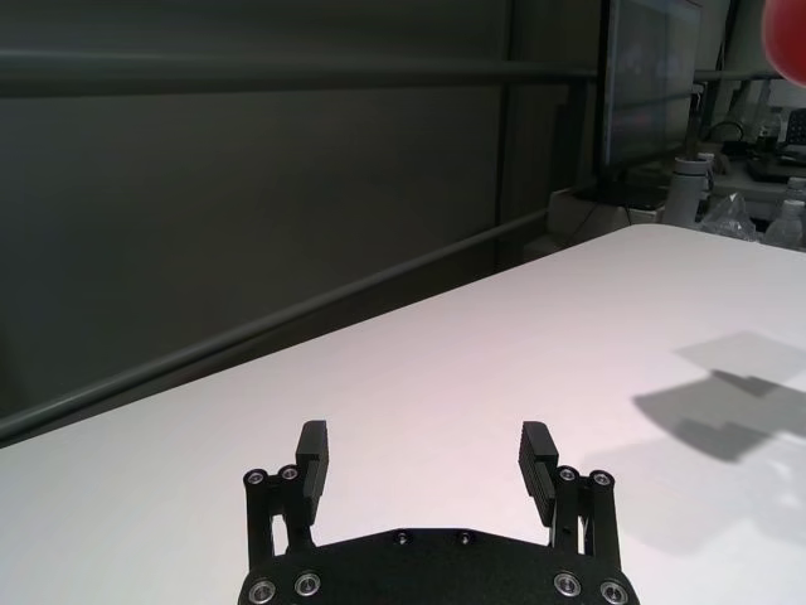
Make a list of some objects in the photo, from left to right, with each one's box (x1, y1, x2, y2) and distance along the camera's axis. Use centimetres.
1. monitor: [594, 0, 700, 175], 103.5 cm
2. clear plastic bag: [700, 193, 758, 242], 102.7 cm
3. clear plastic bottle: [756, 108, 782, 154], 195.5 cm
4. clear plastic bottle: [763, 199, 806, 250], 91.8 cm
5. black keyboard: [785, 110, 806, 146], 240.0 cm

